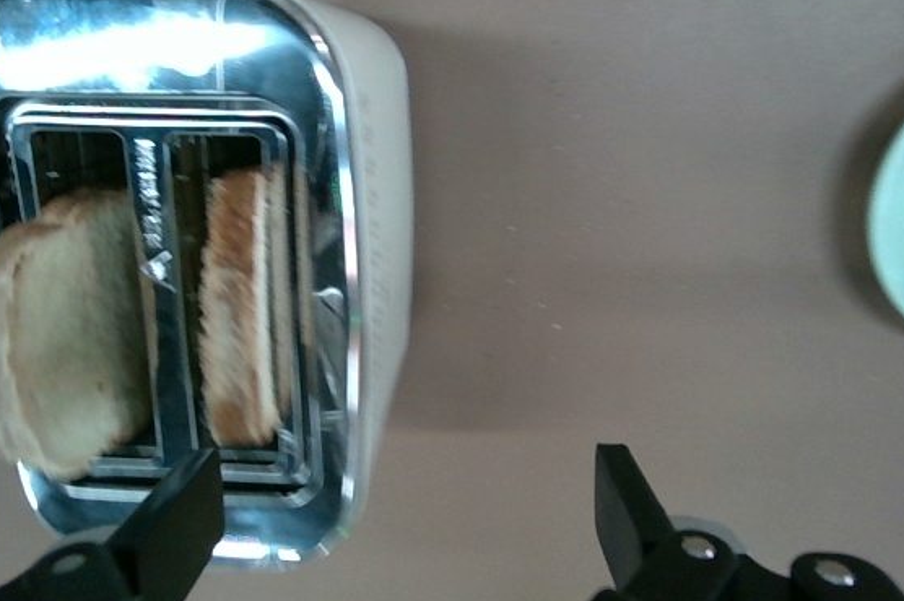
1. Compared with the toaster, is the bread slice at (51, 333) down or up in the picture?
down
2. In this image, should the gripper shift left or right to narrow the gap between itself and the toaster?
left
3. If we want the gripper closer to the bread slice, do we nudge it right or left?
left
